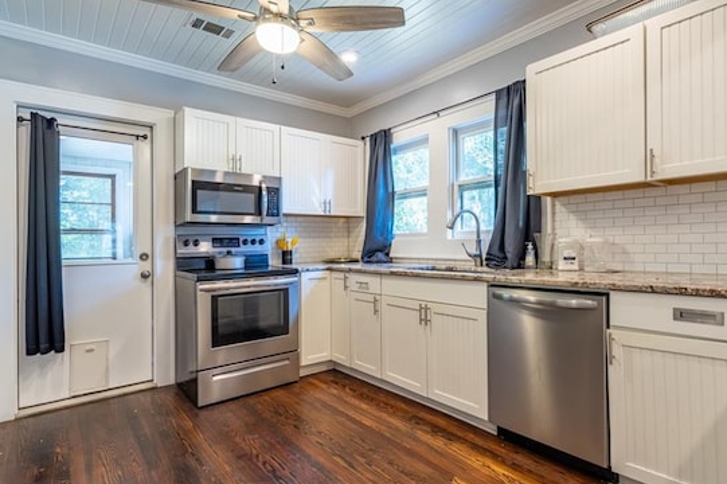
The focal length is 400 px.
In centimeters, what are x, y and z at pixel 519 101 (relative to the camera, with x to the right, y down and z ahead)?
(107, -96, 270)

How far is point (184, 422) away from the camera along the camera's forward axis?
2.59 metres

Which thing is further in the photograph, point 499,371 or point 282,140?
point 282,140

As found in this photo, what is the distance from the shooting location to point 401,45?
3.01 m

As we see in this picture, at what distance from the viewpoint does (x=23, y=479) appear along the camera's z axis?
6.60ft

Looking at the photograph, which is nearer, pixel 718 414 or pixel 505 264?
pixel 718 414

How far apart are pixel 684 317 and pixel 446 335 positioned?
1265 mm

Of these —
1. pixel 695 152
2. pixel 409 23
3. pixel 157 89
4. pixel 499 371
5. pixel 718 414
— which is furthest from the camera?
pixel 157 89

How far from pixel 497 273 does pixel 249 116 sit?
9.08 feet

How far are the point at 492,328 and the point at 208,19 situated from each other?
2649mm

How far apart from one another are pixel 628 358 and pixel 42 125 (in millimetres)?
3704

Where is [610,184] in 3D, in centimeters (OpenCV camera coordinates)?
(132, -30, 206)

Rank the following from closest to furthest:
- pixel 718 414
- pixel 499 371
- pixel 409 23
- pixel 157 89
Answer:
pixel 718 414, pixel 499 371, pixel 409 23, pixel 157 89

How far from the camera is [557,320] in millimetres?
1913

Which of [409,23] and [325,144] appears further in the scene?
[325,144]

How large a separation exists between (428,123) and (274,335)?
223 centimetres

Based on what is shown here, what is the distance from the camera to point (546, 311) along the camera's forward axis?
76.8 inches

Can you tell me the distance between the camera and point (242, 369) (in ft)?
9.90

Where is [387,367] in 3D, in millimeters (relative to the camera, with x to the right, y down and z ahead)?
(185, 927, 2961)

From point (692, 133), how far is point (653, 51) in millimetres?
449

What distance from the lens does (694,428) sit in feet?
4.99

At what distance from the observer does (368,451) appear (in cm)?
216

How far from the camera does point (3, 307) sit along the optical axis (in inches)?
107
